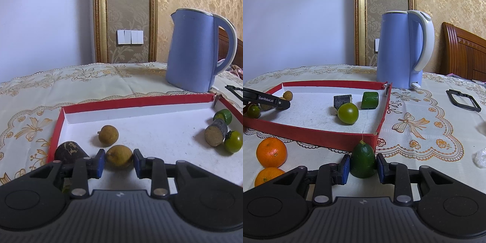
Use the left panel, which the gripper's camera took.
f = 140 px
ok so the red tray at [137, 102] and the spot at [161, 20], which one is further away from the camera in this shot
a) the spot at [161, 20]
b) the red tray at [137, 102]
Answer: a
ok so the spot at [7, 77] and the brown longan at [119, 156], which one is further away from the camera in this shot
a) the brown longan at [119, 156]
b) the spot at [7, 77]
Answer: b
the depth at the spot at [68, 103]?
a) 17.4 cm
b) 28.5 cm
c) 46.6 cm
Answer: b
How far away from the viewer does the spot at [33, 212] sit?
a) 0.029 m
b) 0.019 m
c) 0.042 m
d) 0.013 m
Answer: c
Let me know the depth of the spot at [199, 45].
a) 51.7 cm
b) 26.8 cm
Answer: b
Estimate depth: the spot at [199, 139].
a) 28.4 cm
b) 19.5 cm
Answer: b
